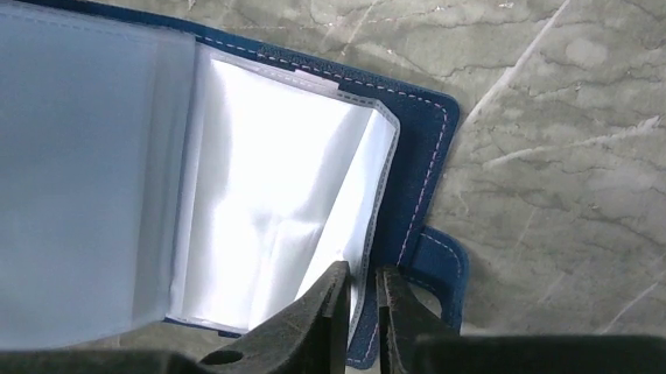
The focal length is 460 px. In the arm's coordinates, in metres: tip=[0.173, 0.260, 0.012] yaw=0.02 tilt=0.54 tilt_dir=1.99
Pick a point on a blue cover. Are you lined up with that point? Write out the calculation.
Blue cover: pixel (432, 258)
Going straight down, the gripper lands at: (377, 260)
Offset right in the picture: about 0.018 m
Offset up in the picture: about 0.004 m
Picture right, in the arm's axes = (cos(yaw), sin(yaw)) = (cos(0.02), sin(0.02)) = (1.000, 0.020)
Picture up, in the arm's axes = (-sin(yaw), cos(yaw)) = (-0.020, 1.000)
Move = offset right * picture right + offset up * picture up = 0.018 * (1.000, 0.020) + 0.004 * (-0.020, 1.000) = (0.018, 0.004) m
New position = tip + move = (0.173, 0.260) + (0.018, 0.004) = (0.191, 0.264) m
Length of the move = sqrt(0.018^2 + 0.004^2) = 0.018 m
Lined up (within 0.02 m)? 0.018 < 0.02, so yes
